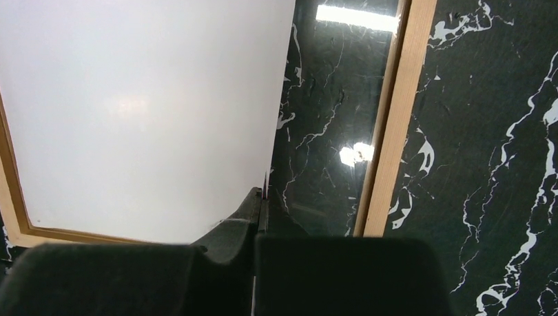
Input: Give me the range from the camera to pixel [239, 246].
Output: It's 7 cm away.
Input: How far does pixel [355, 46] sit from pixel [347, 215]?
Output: The distance is about 13 cm.
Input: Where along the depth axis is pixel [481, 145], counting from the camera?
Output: I'd estimate 22 cm.
